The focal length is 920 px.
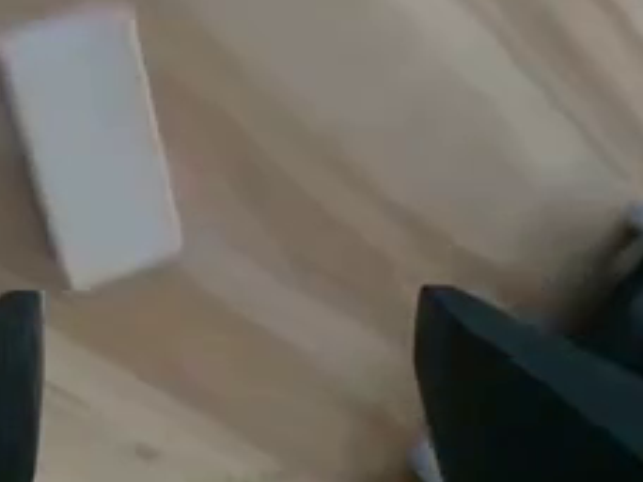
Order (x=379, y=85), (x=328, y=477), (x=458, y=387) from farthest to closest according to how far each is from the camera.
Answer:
(x=328, y=477) → (x=379, y=85) → (x=458, y=387)

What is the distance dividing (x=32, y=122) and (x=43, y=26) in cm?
2.1

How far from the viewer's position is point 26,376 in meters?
0.092

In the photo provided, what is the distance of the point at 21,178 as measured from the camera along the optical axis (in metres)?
0.211

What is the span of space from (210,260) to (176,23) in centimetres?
6.8

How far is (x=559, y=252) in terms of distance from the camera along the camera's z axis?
316 mm

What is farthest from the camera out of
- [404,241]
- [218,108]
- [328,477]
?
[328,477]

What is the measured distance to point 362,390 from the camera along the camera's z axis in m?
0.301

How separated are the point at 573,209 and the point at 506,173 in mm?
34

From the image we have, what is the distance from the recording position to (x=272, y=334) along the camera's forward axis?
272 millimetres

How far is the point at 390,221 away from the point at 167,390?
3.18 inches

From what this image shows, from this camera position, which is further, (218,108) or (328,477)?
(328,477)

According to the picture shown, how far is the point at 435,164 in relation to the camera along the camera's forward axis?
0.273 meters

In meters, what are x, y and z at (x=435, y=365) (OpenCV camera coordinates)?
(0.012, 0.013, 0.105)

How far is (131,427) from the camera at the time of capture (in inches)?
10.32

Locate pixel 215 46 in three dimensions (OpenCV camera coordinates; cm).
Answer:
(-2.6, -4.8, 22.2)

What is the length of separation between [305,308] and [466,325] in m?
0.178

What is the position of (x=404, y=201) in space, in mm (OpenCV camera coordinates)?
(23, -12, 274)

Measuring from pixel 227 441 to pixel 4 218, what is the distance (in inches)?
4.18

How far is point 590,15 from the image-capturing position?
277 mm

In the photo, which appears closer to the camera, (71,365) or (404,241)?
(71,365)

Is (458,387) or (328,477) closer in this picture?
(458,387)

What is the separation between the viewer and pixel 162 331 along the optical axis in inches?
9.92
